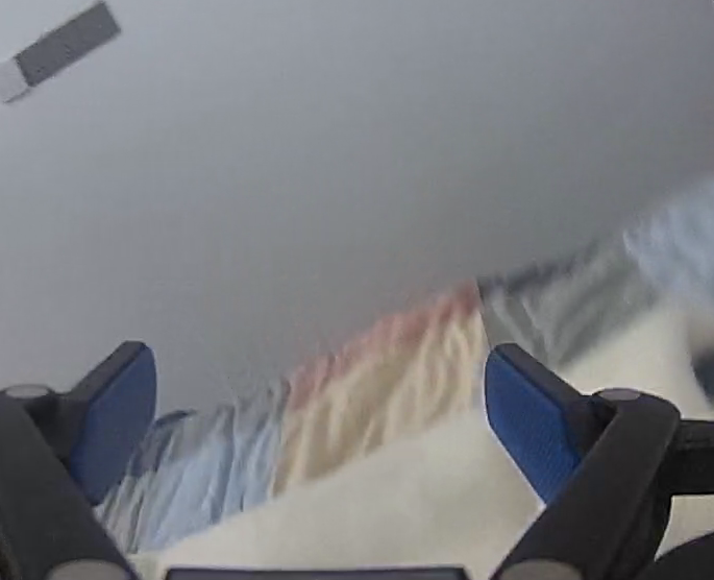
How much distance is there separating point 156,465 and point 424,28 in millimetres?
1115

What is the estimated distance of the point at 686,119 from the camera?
5.223 feet

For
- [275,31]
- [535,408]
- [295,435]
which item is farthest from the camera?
[275,31]

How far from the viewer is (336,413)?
66.1 centimetres

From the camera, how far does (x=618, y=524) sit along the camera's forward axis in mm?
68

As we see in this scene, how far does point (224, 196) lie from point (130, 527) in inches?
43.63

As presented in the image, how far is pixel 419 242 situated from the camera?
67.41 inches

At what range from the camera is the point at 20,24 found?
1553mm

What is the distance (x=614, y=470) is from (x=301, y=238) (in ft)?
5.418

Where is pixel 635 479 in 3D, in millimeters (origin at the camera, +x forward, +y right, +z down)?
(75, 28, 20)

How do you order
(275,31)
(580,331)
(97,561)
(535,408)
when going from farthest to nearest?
(275,31) > (580,331) > (535,408) > (97,561)

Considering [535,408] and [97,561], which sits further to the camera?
[535,408]

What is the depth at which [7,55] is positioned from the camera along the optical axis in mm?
1580

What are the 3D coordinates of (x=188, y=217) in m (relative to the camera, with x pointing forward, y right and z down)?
(1.709, -0.376, -0.158)

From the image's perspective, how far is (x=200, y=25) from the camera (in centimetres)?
154.8

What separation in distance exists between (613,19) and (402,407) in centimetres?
122.5

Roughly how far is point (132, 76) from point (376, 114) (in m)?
0.536

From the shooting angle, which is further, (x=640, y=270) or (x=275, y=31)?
(x=275, y=31)

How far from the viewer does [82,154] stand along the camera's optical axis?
1.663m

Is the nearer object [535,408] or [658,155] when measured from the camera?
[535,408]

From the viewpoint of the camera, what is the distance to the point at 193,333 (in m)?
1.815

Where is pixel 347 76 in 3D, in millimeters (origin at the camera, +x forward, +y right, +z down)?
(1580, -18, -442)

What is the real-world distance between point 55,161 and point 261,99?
50.4 centimetres
